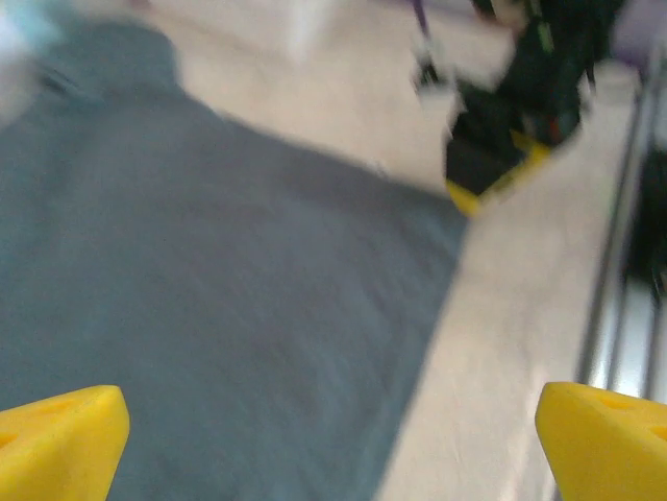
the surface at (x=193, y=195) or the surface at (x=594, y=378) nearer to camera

It's the surface at (x=594, y=378).

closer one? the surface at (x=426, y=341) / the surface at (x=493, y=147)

Going with the surface at (x=493, y=147).

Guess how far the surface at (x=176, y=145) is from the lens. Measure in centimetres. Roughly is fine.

About 48 cm.

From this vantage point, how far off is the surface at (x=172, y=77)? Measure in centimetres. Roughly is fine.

Estimated at 54 cm.

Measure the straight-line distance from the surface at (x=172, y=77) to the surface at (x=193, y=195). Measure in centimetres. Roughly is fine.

Around 21 cm, point to point.

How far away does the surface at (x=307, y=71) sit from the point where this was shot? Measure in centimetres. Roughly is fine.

About 55 cm.

